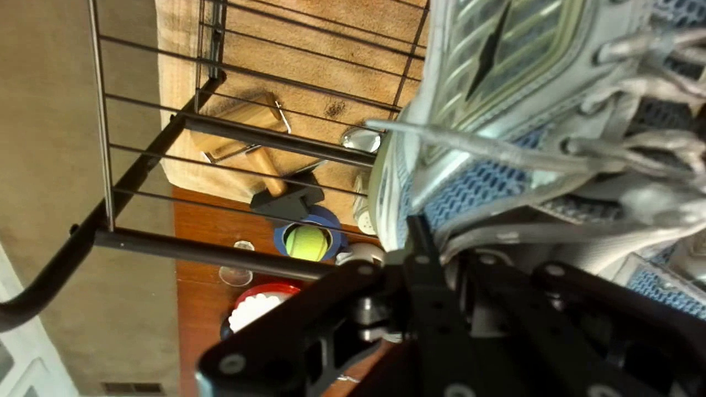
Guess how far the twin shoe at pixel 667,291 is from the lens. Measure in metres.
about 0.219 metres
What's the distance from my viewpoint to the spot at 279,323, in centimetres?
about 9.6 centimetres
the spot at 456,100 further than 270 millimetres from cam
no
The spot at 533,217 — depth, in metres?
about 0.132 metres
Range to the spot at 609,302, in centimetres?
about 10.5 centimetres
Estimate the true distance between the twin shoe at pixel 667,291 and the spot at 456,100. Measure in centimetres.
about 17.4 centimetres
